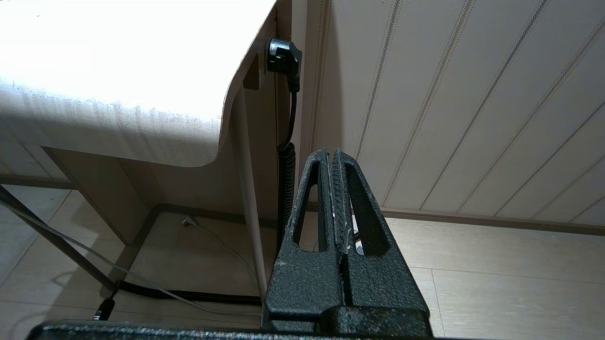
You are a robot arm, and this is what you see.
> Okay, the surface at (540, 113) versus the surface at (230, 256): which one's closer to the camera? Format: JSON
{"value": "surface at (540, 113)"}
> Tell me the distance between the camera and the surface at (109, 140). [millimeters] Format: JSON
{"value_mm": 241}
> depth of the surface at (181, 275)
[millimeters] Format: JSON
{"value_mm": 858}
> Does the surface at (104, 93) appear closer to the camera than the surface at (535, 181) in this picture? Format: JSON
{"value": true}
> What's the depth of the surface at (175, 53) in this frame in millimeters? Format: JSON
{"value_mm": 243}
> how far is the surface at (109, 140) from the surface at (181, 275) in real life
[millimeters] Format: JSON
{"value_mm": 721}
> Straight-line distance, the surface at (535, 181) to the surface at (540, 113) in millimeters? Format: JSON
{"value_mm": 215}
